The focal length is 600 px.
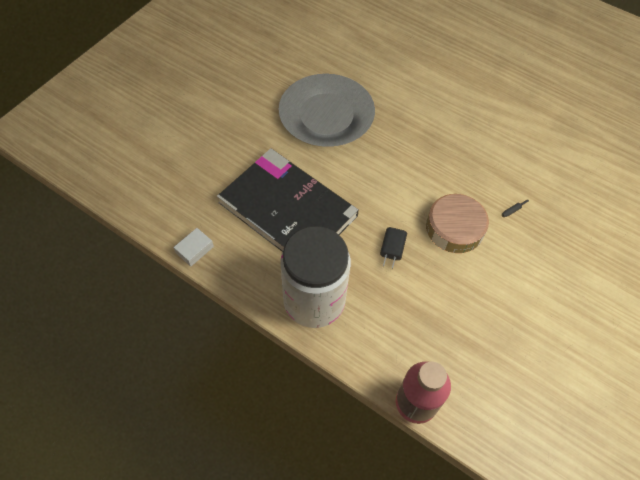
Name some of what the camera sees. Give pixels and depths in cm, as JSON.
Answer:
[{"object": "plug", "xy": [393, 244], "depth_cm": 85.1}, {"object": "jar", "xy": [315, 276], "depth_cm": 69.2}]

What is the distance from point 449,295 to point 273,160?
330 millimetres

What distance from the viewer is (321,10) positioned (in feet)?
3.668

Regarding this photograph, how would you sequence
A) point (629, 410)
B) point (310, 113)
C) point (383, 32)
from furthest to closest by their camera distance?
1. point (383, 32)
2. point (310, 113)
3. point (629, 410)

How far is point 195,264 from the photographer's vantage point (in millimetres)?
847

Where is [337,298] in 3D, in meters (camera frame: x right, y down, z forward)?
(0.022, 0.072, 0.741)

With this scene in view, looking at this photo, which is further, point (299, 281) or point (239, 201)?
point (239, 201)

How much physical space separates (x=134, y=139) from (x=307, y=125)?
0.277 meters

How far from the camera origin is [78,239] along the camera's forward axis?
176.6 centimetres

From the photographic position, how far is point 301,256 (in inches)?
27.76

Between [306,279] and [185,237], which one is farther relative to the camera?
[185,237]

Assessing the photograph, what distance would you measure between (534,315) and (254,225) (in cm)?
40.9

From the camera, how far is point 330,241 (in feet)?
2.349

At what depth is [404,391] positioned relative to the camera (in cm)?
69.3

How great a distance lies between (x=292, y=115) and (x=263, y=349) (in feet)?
2.662

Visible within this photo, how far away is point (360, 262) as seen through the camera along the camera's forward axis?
85.4 centimetres

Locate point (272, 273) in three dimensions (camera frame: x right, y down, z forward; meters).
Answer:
(-0.067, 0.047, 0.843)

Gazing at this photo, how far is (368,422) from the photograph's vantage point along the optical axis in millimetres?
1519
